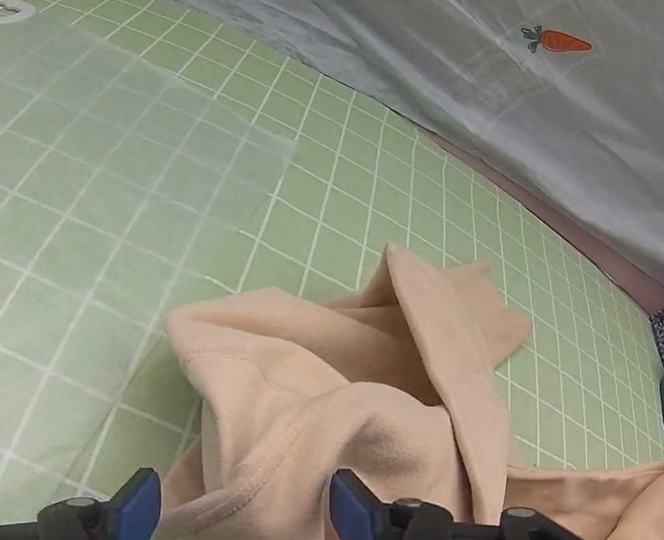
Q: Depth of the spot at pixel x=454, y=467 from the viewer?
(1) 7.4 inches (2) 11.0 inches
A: 1
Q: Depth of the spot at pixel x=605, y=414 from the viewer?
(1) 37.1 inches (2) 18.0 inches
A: 2
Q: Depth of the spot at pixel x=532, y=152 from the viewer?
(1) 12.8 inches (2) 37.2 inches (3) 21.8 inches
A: 3
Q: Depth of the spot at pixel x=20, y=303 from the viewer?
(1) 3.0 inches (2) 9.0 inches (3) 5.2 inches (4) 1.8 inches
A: 2
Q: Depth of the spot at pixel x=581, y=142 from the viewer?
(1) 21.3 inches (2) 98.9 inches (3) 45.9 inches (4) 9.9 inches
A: 1
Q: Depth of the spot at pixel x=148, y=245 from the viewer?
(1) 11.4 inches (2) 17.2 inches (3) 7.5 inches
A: 1
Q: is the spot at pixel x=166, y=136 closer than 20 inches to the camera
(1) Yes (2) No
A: 1
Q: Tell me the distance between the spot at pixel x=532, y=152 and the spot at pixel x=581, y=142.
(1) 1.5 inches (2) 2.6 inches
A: 2
